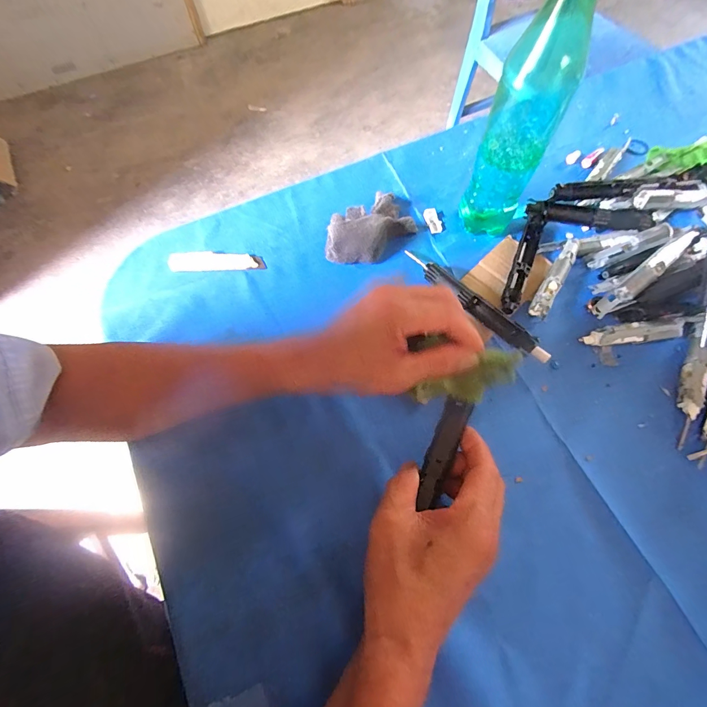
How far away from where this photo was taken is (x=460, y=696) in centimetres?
25.5

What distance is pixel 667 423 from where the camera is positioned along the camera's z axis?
0.330 metres

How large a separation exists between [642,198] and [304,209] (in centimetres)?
38.8

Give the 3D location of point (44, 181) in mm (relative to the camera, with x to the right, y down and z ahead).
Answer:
(-1181, -657, 1377)

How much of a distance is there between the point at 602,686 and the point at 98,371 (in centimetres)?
44.8

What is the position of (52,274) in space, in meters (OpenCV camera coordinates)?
(-1.010, -0.267, 1.211)

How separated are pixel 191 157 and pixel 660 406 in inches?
64.82

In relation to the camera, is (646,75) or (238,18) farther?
(238,18)

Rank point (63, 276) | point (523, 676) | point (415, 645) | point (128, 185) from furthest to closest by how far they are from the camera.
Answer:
point (128, 185)
point (63, 276)
point (523, 676)
point (415, 645)

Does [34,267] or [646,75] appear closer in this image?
[646,75]

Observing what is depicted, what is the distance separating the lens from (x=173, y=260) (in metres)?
0.413

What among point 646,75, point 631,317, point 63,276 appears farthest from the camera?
point 63,276

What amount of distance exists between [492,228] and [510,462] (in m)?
0.267

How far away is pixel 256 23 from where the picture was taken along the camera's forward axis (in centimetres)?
180.1

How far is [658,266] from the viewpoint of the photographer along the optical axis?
0.356m

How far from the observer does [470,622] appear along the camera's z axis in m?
0.274

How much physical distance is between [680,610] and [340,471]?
10.71 inches

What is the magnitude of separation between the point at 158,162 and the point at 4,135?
71.2 centimetres

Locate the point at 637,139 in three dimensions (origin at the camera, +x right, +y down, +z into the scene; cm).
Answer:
(39.4, -29.8, 50.1)

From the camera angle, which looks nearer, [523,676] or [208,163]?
[523,676]

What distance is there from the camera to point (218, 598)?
0.283m

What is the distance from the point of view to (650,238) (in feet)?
1.264

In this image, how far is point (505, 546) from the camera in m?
0.294
